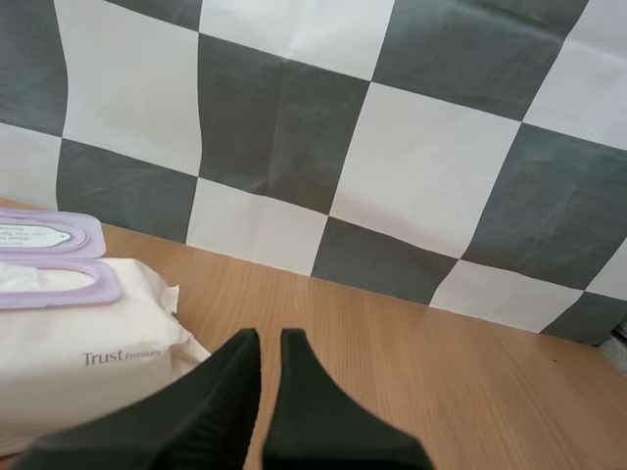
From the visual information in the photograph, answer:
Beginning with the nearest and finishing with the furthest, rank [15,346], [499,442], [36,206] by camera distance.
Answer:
1. [15,346]
2. [499,442]
3. [36,206]

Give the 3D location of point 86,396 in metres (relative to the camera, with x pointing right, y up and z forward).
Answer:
(-0.128, -0.088, 0.210)

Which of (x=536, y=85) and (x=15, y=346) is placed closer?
(x=15, y=346)

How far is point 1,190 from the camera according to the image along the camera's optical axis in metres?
0.44

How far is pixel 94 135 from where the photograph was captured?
41.6 cm

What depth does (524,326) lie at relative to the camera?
0.50 metres

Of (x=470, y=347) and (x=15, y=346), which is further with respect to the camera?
(x=470, y=347)

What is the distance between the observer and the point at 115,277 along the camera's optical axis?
0.25 m

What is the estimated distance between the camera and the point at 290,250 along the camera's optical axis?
18.13 inches

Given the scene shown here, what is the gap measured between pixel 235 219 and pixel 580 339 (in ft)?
1.57

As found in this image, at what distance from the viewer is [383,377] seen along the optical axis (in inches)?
13.81

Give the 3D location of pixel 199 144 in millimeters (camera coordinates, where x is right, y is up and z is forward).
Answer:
(-125, 102, 408)

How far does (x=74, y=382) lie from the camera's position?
0.664 feet

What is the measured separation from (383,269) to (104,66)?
0.37m

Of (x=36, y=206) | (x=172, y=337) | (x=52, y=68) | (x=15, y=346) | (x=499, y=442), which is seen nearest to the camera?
(x=15, y=346)

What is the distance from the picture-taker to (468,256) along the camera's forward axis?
437 mm

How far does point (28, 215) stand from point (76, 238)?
0.147 ft

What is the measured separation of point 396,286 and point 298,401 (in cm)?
42.2

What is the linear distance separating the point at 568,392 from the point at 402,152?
31.7cm

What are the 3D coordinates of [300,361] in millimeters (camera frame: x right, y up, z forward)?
(-4, -29, 91)

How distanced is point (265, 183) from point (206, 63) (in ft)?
0.44

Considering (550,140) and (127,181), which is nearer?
(550,140)

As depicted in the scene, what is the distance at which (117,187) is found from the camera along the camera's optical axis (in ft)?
1.44
